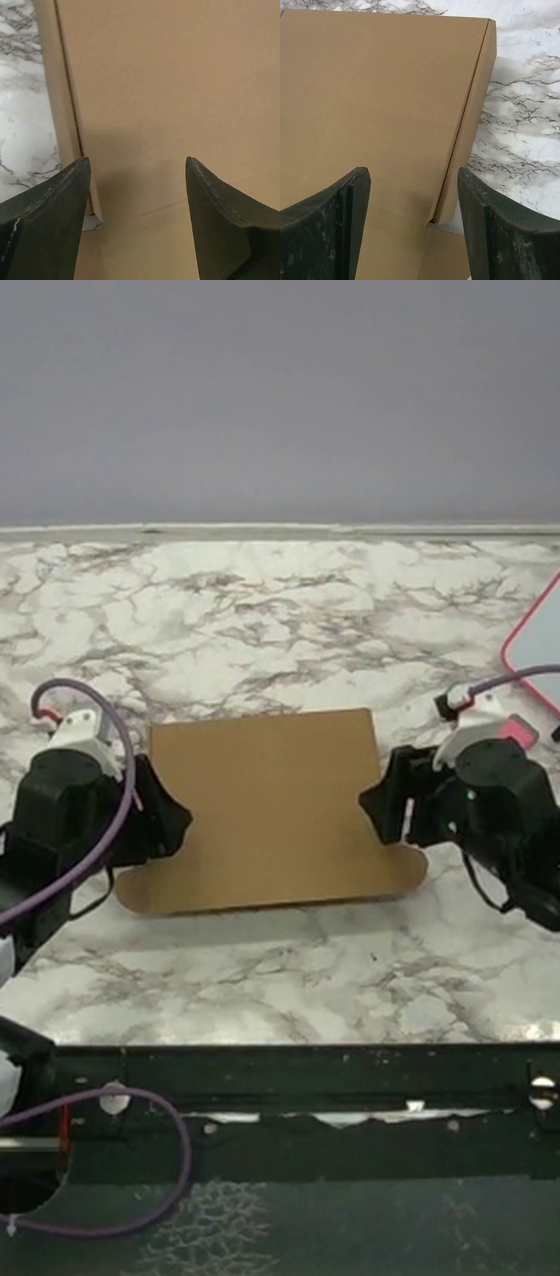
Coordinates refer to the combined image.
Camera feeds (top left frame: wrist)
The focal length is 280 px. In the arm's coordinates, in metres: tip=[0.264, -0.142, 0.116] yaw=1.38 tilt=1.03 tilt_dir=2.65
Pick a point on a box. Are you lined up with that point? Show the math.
Box: at (184, 79)
Where the gripper would land, going straight down: (120, 161)
Gap right in the image ~ 0.050 m
Gap up in the image ~ 0.058 m
Image right, in the arm's axes = (cos(yaw), sin(yaw)) = (cos(1.38), sin(1.38)) = (0.190, 0.982)
Image up, in the arm's axes = (-sin(yaw), cos(yaw)) = (-0.982, 0.190)
Move = gap right * image right + gap up * image up = 0.050 * (0.190, 0.982) + 0.058 * (-0.982, 0.190) = (-0.047, 0.060) m
Goal = tip + move = (0.264, -0.142) + (-0.047, 0.060) = (0.217, -0.082) m
Length of the move = sqrt((-0.047)**2 + 0.060**2) = 0.076 m
Lined up (within 0.02 m)? 0.076 >= 0.02, so no
